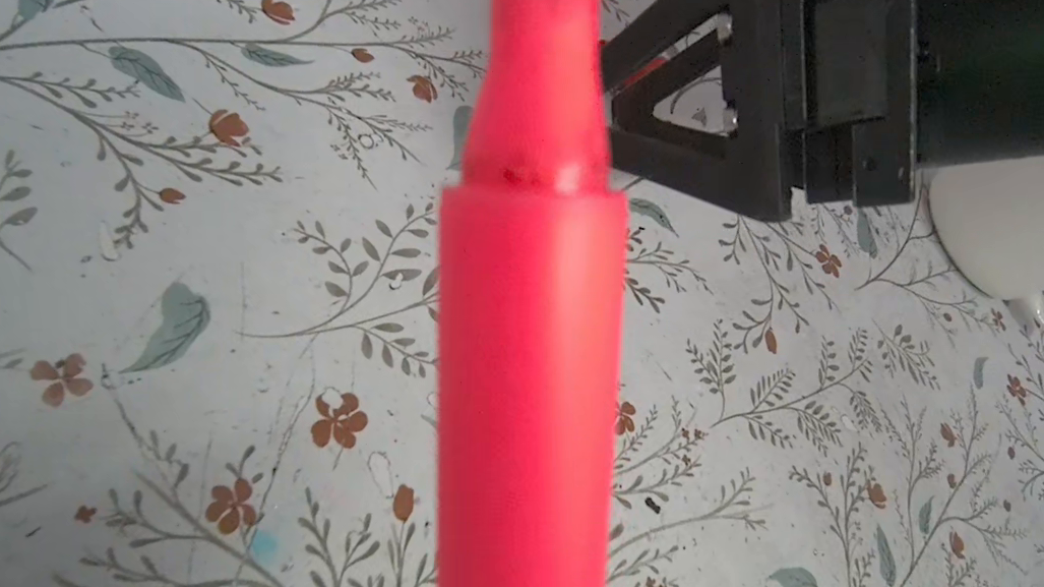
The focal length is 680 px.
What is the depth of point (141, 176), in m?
0.196
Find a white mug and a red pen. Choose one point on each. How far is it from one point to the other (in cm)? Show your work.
White mug: at (1030, 219), depth ≈ 39.4 cm
Red pen: at (535, 219), depth ≈ 5.2 cm
Difference in the image plane ≈ 30.2 cm
Depth difference = 39.4 − 5.2 = 34.2 cm
Distance = √(difference in the image plane² + depth difference²) = √(30.2² + 34.2²) = 45.6 cm
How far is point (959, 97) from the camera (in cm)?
16.8
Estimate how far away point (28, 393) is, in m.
0.164
